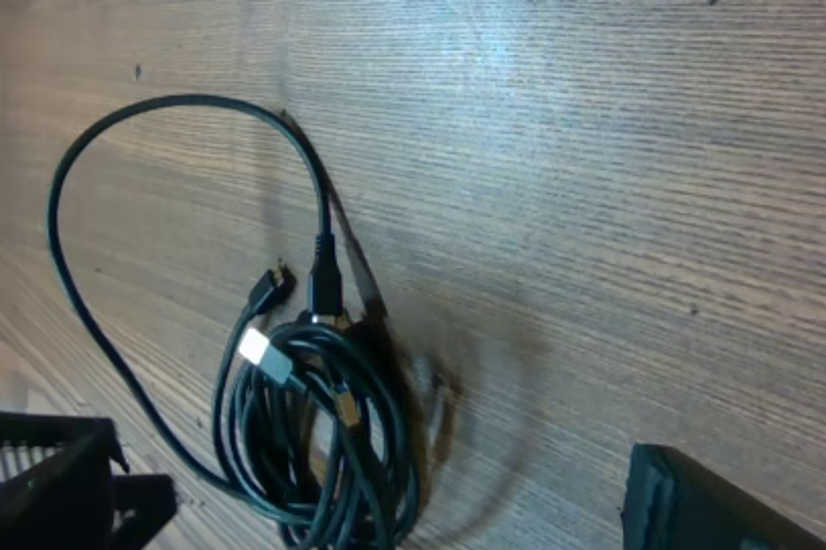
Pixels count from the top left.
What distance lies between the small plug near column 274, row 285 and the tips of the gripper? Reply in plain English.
Distance from the fingertips to the small plug near column 274, row 285: 9.9 in.
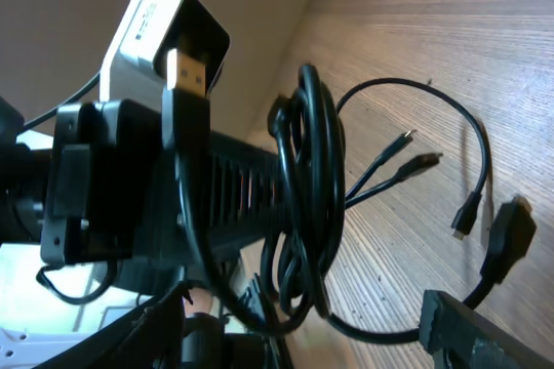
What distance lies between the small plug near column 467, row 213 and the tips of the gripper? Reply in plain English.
Distance from the fingertips to the small plug near column 467, row 213: 9.8 in.
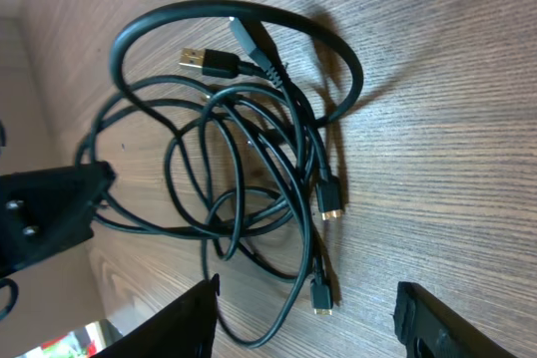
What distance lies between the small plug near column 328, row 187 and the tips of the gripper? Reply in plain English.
Distance from the fingertips to the small plug near column 328, row 187: 4.3 in.
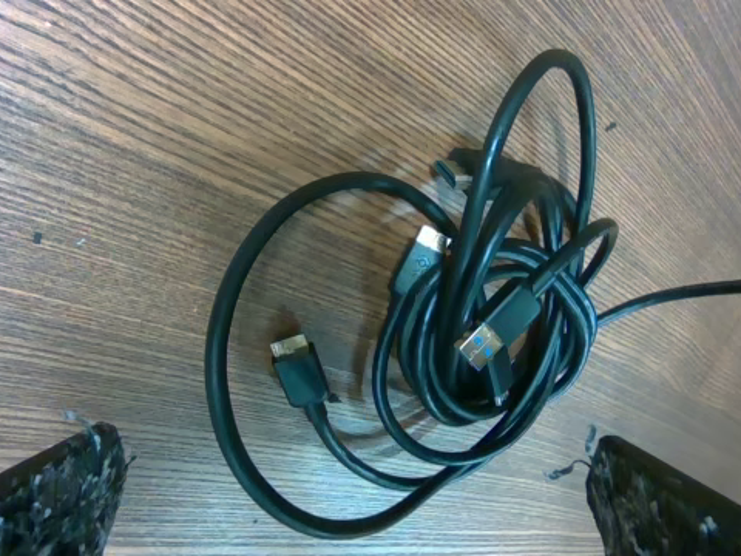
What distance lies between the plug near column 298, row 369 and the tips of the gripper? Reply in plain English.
Distance from the fingertips to the plug near column 298, row 369: 3.0 in.
